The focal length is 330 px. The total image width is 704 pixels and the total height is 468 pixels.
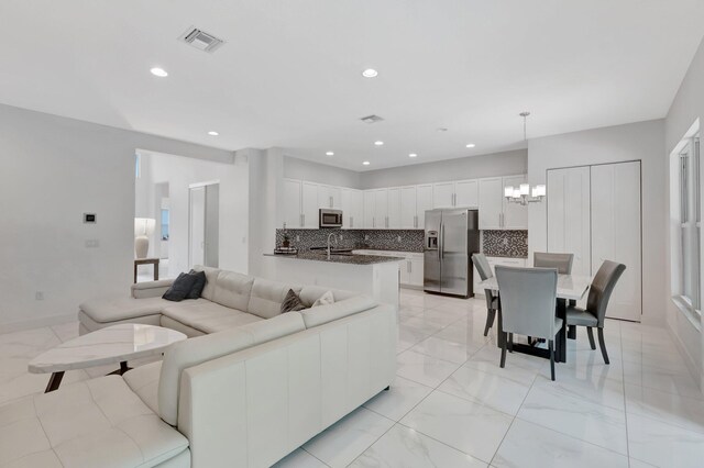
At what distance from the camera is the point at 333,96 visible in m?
3.72

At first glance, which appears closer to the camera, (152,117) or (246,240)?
(152,117)

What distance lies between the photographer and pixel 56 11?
7.59 ft

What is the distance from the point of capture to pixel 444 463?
6.10 feet

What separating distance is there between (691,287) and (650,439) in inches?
92.8

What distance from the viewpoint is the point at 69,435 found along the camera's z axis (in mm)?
1359

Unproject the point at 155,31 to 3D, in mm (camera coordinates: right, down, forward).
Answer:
(-1494, -1544, 2518)

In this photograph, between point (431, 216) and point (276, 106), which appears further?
point (431, 216)

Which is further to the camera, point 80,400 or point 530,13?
point 530,13

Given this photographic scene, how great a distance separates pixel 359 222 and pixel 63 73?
5.92m

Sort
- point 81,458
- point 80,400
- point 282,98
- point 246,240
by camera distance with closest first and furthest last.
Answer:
1. point 81,458
2. point 80,400
3. point 282,98
4. point 246,240

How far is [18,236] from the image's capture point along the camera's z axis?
13.7ft

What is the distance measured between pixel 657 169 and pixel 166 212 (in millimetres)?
12098

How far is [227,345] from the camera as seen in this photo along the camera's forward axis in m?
1.67

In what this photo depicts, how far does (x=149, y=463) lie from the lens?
1271 mm

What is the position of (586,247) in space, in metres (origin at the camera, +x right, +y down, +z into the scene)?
(3.45, 0.20, 4.86)

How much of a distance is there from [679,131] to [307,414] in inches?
180

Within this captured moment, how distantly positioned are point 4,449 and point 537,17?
12.1ft

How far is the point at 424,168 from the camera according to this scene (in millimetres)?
7309

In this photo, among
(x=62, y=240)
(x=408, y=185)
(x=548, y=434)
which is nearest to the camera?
(x=548, y=434)

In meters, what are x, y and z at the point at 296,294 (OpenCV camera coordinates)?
(-0.51, 0.56, 3.06)

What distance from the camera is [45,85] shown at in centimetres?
349

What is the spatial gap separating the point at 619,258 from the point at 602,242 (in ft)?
0.99
